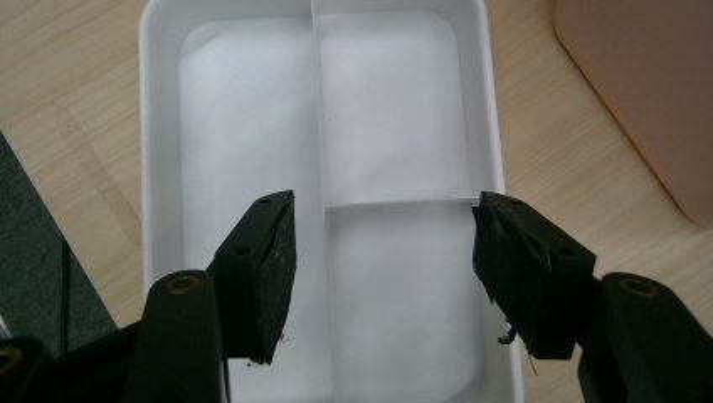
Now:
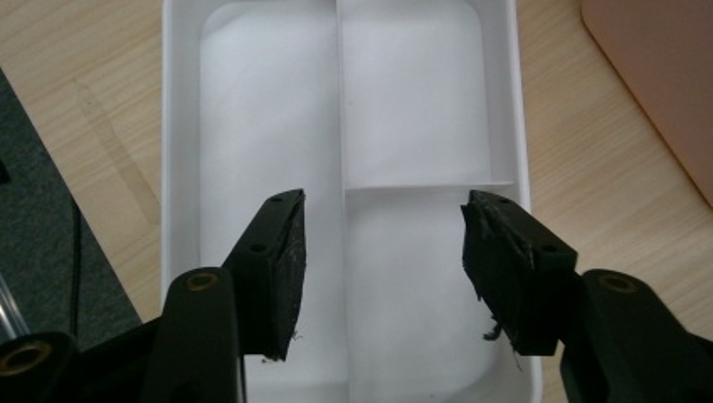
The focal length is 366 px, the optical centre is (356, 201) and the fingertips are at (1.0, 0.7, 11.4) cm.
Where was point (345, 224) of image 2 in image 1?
[327, 238]
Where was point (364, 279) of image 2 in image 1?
[348, 292]
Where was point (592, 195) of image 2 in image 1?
[570, 204]
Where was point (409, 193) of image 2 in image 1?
[391, 208]
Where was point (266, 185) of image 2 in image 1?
[248, 198]
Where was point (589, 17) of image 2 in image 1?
[562, 30]
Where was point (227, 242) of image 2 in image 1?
[211, 251]
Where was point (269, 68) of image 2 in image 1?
[249, 85]
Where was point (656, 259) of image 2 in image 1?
[633, 265]
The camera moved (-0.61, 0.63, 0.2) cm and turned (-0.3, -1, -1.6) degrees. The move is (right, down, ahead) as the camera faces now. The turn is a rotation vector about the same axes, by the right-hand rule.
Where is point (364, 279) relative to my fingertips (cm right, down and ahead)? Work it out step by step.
Same point in image 1: (348, 292)
Lens distortion: small
With the camera's turn undone = (348, 292) rotated by (0.3, 1, 1.6) degrees = (352, 290)
Disparity in x = 352 - 364 = -12 px
Pixels from centre = 352 - 356 = -4 px
Depth = (focal length · move right - pixels from centre · move ahead) / disparity = (366 · (-0.61) - (-4) · 0.2) / (-12) = (-223.26 - (-0.8)) / (-12) = -222.46 / (-12) = 18.5 cm
Right of the camera = (x - centre x) · depth / focal length = (364 - 356) · 18.5 / 366 = 0.4 cm
Down from the camera = (y - centre y) · depth / focal length = (279 - 201) · 18.5 / 366 = 3.9 cm
From the fingertips = (right, down, depth) - fingertips = (0.4, 3.9, 18.5) - (1.0, 0.7, 11.4) = (-0.6, 3.2, 7.1) cm
Between the fingers? no
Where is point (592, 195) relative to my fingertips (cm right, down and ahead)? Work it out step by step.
Same point in image 1: (570, 204)
Lens distortion: small, but the parallax is too slight for a reliable depth
Depth by eye ≈ 18.3 cm
Right of the camera = (x - centre x) · depth / focal length = (592 - 356) · 18.3 / 366 = 11.8 cm
Down from the camera = (y - centre y) · depth / focal length = (195 - 201) · 18.3 / 366 = -0.3 cm
From the fingertips = (right, down, depth) - fingertips = (11.8, -0.3, 18.3) - (1.0, 0.7, 11.4) = (10.8, -1.0, 6.9) cm
Between the fingers? no
